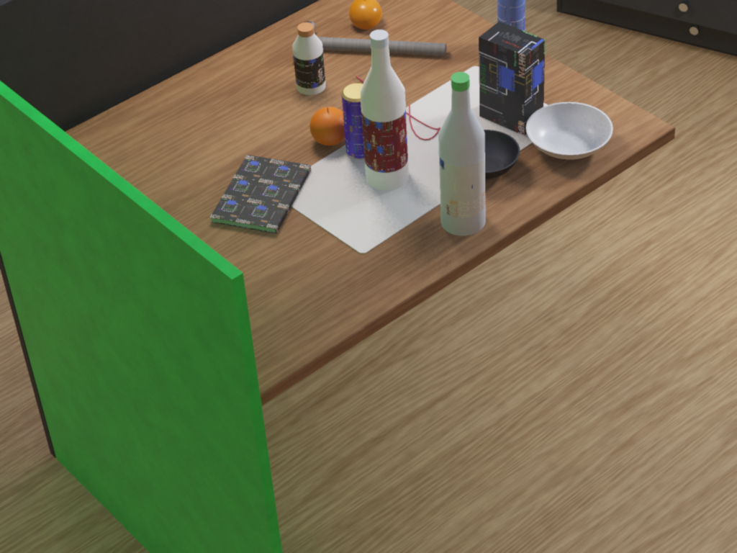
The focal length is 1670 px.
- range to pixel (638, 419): 3.56 metres.
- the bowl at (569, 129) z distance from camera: 3.02 metres.
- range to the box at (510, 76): 2.96 metres.
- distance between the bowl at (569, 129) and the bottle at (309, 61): 0.50 metres.
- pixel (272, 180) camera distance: 2.95 metres.
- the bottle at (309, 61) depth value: 3.10 metres.
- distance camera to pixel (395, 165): 2.89 metres.
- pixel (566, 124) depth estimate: 3.03 metres.
